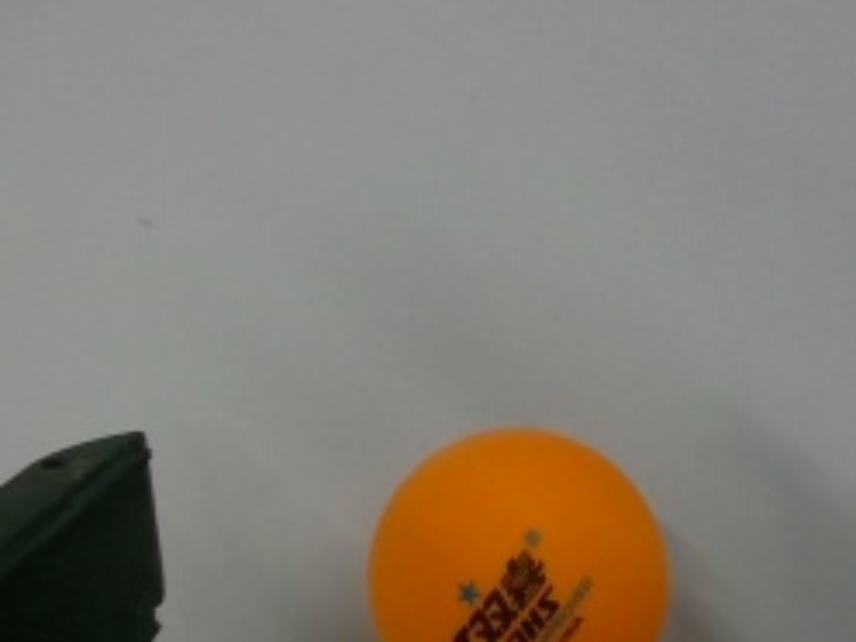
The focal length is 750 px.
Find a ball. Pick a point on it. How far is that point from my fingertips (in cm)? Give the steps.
Where the fingertips would meet: at (509, 470), depth ≈ 11.2 cm
Ball: at (519, 581), depth ≈ 8.2 cm
Forward = object depth - fingertip depth = 8.2 - 11.2 = -3.0 cm
Right of the fingertips ≈ -0.1 cm
Down from the fingertips ≈ 1.0 cm
Total distance = √(forward² + right² + down²) = √((-3.0)² + (-0.1)² + 1.0²) = 3.2 cm
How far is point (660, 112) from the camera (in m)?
0.172
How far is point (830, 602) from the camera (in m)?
0.121
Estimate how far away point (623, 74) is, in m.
0.178
